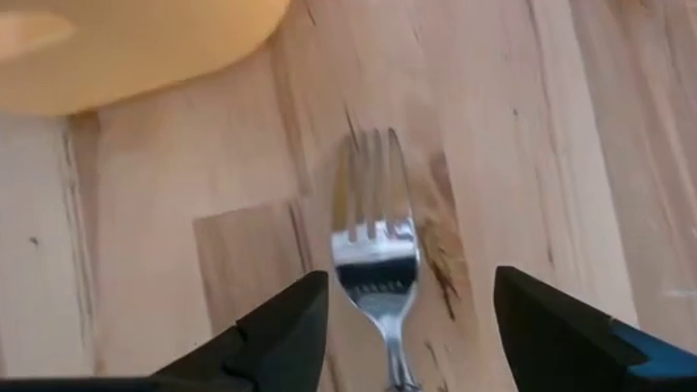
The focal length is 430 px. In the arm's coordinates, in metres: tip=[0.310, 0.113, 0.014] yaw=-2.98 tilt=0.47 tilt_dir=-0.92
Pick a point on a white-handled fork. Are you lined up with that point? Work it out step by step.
White-handled fork: pixel (377, 258)
Spot straight below the gripper: (415, 284)
Gap right in the picture ~ -0.010 m
Gap up in the picture ~ 0.008 m
Picture right, in the arm's axes = (cos(yaw), sin(yaw)) = (cos(-2.98), sin(-2.98)) = (-0.987, -0.161)
Picture up, in the arm's axes = (-sin(yaw), cos(yaw)) = (0.161, -0.987)
Move = gap right * picture right + gap up * picture up = -0.010 * (-0.987, -0.161) + 0.008 * (0.161, -0.987) = (0.011, -0.006) m
Goal = tip + move = (0.310, 0.113) + (0.011, -0.006) = (0.321, 0.107) m
Distance to move = sqrt(0.011**2 + (-0.006)**2) = 0.013 m
Lined up (within 0.02 m)? 0.013 < 0.02, so yes
